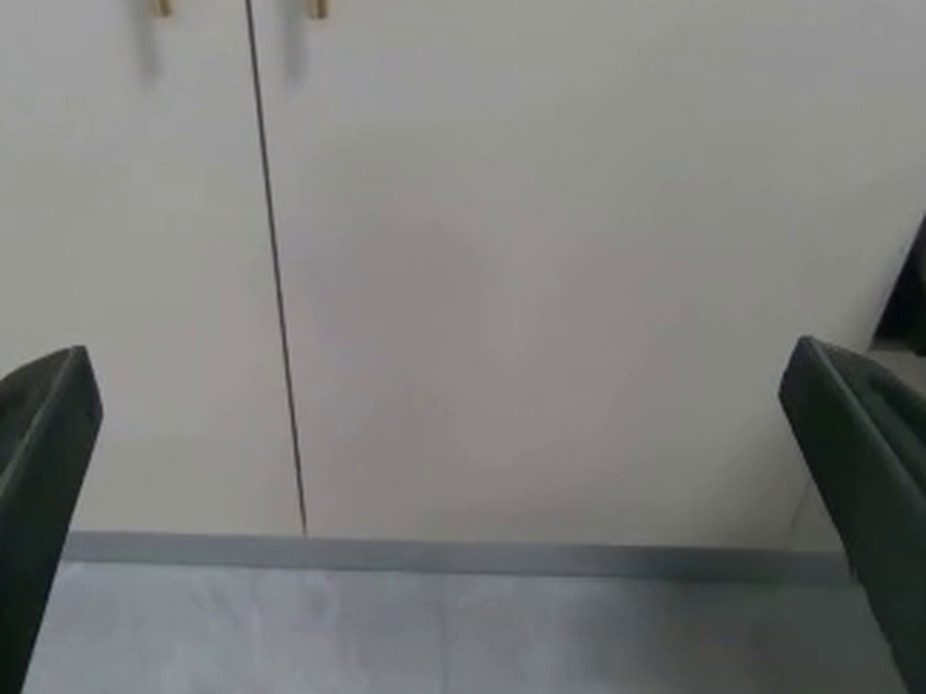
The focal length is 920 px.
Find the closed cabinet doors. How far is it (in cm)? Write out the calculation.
Position in the image: (553, 175)
Edges: (275, 217), (918, 217)
Apparent size = 918 - 275 = 643 px
Real size ~ 40.4 cm
Depth = focal length * real size / apparent size = 920 * 40.4 / 643 = 57.8 cm
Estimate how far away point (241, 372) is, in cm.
68.2
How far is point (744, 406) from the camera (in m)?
0.691
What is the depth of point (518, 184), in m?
0.567
